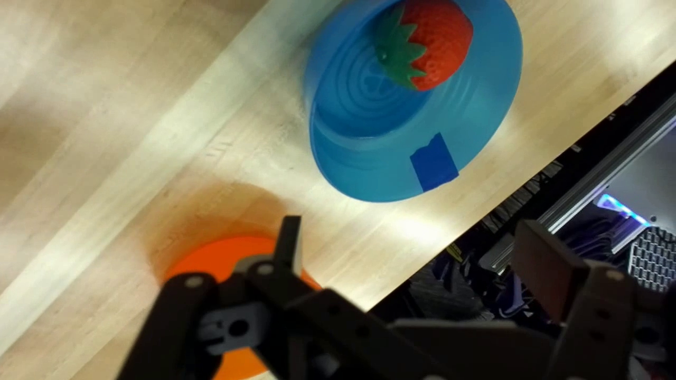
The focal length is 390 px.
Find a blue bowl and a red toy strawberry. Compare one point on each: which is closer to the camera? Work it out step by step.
Blue bowl: pixel (369, 177), depth ~ 23.7 cm
Red toy strawberry: pixel (443, 42), depth ~ 18.1 cm
Comparison: 18.1 < 23.7
Closer: red toy strawberry
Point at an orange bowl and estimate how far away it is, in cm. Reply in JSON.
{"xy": [227, 256], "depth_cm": 25.6}
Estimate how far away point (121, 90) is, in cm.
18.3
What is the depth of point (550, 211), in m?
0.64
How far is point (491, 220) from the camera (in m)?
0.70
